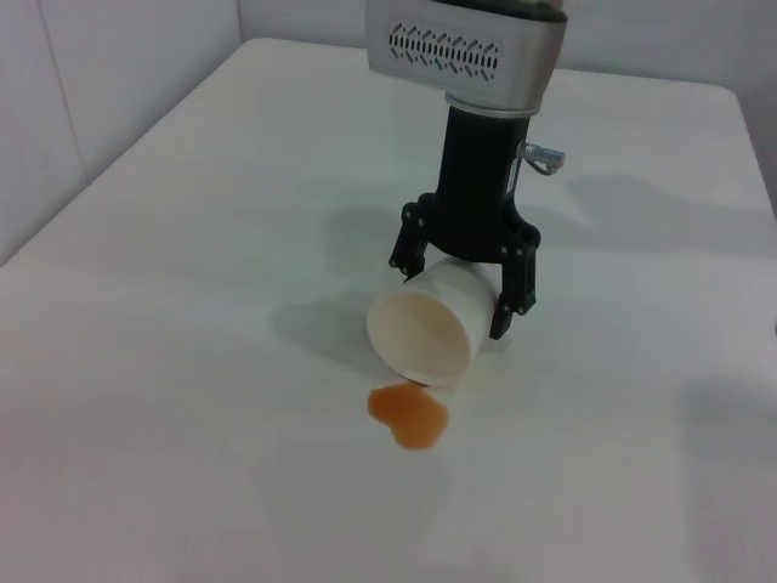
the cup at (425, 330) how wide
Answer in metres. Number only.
0.084
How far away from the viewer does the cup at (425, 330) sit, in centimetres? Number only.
46.1
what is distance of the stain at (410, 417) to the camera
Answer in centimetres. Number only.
46.3
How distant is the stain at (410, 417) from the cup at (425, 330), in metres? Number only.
0.055
